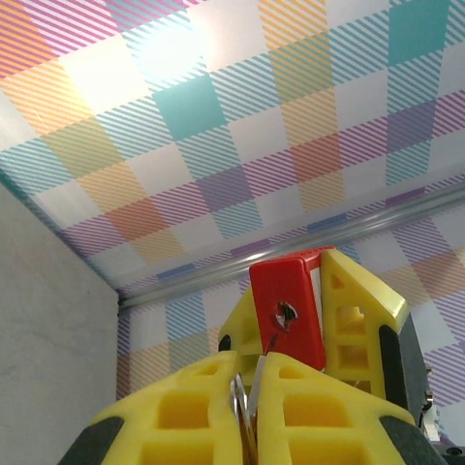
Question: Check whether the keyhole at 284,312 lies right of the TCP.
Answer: Yes.

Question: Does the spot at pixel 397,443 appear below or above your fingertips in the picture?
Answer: Below.

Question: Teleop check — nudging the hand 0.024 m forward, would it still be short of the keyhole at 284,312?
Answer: Yes.

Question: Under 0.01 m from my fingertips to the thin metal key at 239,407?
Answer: No.

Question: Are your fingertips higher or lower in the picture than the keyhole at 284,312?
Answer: Lower.

